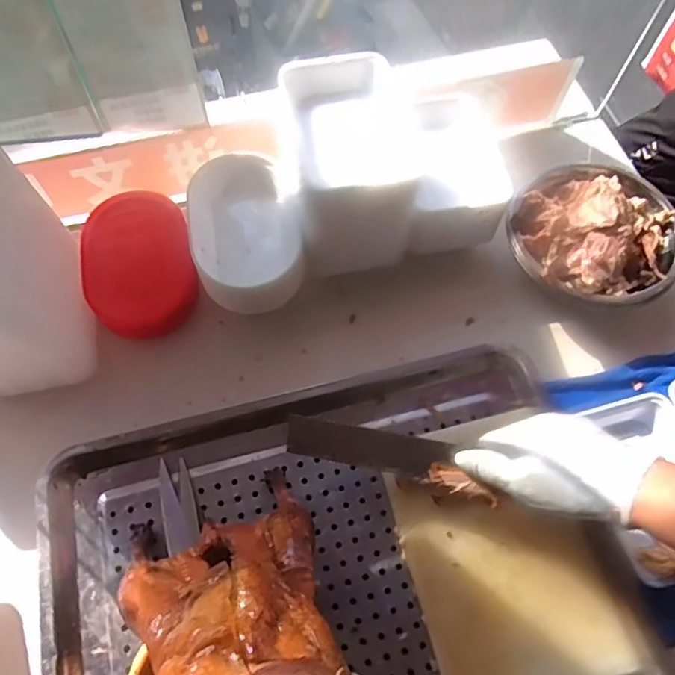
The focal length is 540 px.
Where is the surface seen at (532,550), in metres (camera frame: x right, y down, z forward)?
(0.167, 0.183, 0.461)

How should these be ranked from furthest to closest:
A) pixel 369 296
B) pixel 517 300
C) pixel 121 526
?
pixel 369 296 > pixel 517 300 > pixel 121 526

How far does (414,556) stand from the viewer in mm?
474

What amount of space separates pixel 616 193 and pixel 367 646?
0.559 meters

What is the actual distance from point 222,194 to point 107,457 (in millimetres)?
316

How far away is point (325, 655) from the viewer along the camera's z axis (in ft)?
0.944

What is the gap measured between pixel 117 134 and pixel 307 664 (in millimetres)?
551

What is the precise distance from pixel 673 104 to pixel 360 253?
621 millimetres

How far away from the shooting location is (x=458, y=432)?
1.417 feet

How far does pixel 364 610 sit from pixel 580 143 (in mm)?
701

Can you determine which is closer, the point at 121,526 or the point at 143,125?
the point at 121,526

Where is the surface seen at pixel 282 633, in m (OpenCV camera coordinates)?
(-0.030, 0.160, 0.292)

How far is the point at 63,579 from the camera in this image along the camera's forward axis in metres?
0.477

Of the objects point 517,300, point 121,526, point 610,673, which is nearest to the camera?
point 610,673

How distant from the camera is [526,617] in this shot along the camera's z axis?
44.8 centimetres

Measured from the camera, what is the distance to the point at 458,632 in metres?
0.450

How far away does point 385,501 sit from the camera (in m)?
0.502

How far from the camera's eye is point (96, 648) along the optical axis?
45.5 cm

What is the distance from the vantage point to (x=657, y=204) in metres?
0.665

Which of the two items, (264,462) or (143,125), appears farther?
(143,125)

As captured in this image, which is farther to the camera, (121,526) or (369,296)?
(369,296)

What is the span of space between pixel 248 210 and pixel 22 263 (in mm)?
253

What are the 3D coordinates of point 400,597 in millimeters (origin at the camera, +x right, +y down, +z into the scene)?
(55, 225, 467)
